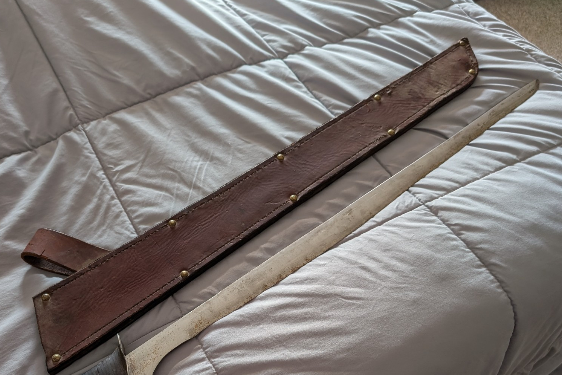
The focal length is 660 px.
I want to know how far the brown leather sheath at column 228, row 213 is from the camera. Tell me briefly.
The brown leather sheath at column 228, row 213 sits about 62.7 centimetres away.
